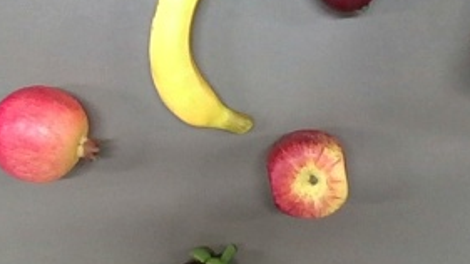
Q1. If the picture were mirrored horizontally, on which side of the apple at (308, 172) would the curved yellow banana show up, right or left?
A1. right

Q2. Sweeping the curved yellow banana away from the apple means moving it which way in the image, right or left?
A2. left

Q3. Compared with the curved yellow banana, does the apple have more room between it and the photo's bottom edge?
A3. no

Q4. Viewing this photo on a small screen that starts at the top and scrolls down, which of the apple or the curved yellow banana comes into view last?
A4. the apple

